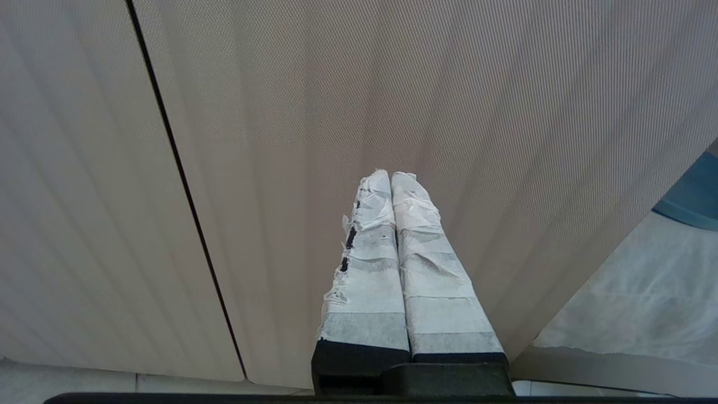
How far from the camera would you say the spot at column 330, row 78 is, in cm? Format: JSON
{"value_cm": 25.0}
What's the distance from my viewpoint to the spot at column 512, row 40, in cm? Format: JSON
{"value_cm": 22.9}
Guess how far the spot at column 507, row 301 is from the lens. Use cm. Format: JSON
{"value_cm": 42.2}
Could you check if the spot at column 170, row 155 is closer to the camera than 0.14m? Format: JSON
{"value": false}
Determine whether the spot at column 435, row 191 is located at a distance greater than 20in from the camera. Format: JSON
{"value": false}
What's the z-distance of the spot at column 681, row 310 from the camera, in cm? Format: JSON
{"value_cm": 44.0}
